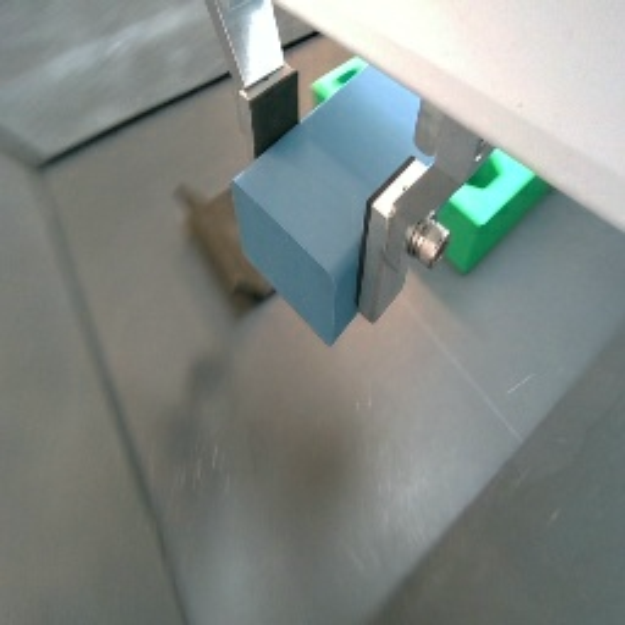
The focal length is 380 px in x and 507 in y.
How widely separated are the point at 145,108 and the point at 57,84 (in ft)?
0.324

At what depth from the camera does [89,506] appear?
24.1 cm

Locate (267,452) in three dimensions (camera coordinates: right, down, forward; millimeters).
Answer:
(-29, 81, 291)

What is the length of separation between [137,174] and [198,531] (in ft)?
1.051

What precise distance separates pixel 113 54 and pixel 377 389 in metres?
0.450

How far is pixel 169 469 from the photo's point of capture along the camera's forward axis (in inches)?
11.31

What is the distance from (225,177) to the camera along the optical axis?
43.8 centimetres

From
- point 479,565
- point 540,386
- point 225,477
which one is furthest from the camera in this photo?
point 540,386

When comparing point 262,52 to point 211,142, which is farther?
point 211,142

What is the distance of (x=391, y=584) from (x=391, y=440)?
75mm

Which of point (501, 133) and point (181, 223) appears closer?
point (501, 133)

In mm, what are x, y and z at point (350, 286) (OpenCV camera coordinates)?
(14, -6, 122)

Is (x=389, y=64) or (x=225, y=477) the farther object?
(x=225, y=477)

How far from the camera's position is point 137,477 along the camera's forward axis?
285mm

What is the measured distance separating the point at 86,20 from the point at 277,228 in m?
0.497

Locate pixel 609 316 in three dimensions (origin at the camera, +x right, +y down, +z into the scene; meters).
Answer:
(0.271, 0.003, 0.337)

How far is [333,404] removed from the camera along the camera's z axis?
30.8 cm

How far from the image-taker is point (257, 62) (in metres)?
0.127

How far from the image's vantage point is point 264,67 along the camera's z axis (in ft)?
0.425

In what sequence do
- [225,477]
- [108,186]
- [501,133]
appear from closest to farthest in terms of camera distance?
[501,133] → [225,477] → [108,186]

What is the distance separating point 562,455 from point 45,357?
14.89 inches

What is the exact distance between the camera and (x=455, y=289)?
35.7cm

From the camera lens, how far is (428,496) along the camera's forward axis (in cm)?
27.2
